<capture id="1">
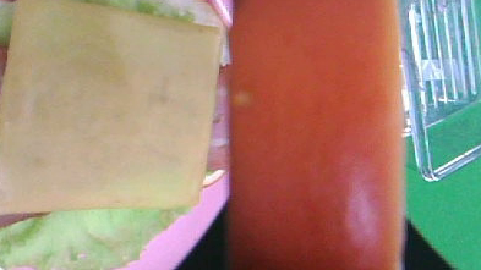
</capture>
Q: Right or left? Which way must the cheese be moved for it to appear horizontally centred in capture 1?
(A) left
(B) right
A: (B)
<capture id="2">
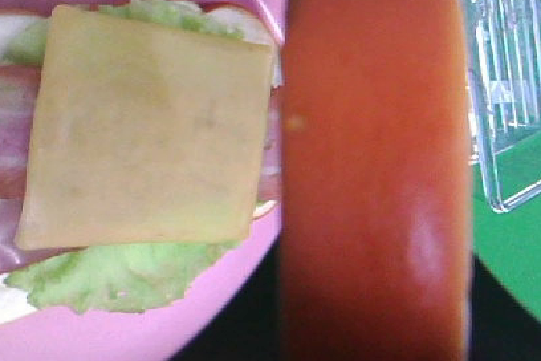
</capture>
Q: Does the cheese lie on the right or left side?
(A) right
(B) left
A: (B)
